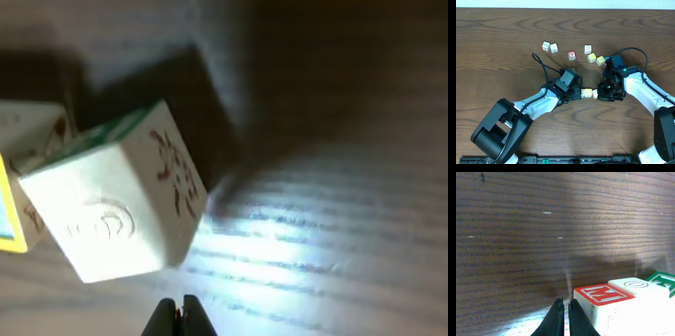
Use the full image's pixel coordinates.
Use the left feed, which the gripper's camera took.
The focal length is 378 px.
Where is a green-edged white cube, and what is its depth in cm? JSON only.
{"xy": [117, 209], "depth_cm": 8.0}
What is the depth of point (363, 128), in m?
0.085
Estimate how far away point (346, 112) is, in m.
0.085
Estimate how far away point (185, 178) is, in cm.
9.6
